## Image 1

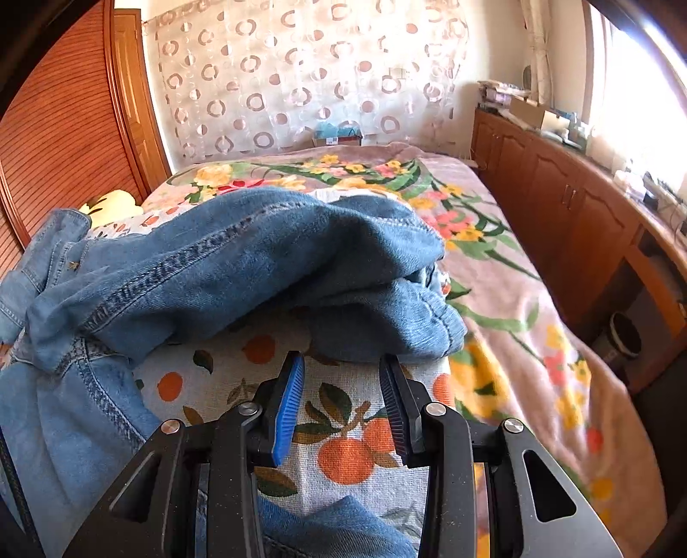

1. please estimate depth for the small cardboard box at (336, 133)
About 1540 mm from the camera.
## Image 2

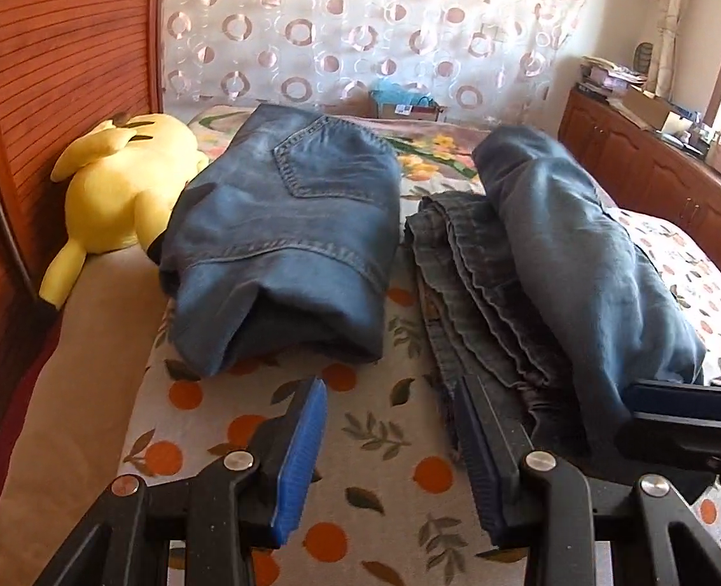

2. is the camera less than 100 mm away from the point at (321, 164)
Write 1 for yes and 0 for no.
0
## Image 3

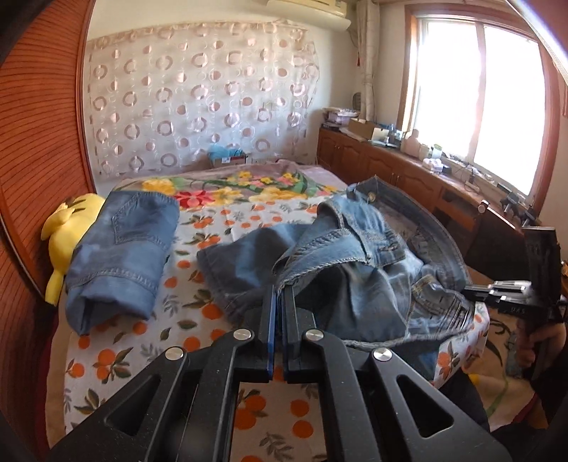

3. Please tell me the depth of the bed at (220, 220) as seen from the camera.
Close to 407 mm.
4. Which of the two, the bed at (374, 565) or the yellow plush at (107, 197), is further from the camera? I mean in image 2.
The yellow plush is further away.
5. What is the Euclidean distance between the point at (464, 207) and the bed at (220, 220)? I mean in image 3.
Around 1422 mm.
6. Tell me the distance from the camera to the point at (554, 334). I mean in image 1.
It's 425 mm away.
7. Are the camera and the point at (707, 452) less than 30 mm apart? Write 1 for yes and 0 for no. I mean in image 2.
0
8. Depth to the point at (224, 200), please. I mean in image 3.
Maybe 1023 mm.
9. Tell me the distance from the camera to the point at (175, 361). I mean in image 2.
Looks like 213 mm.
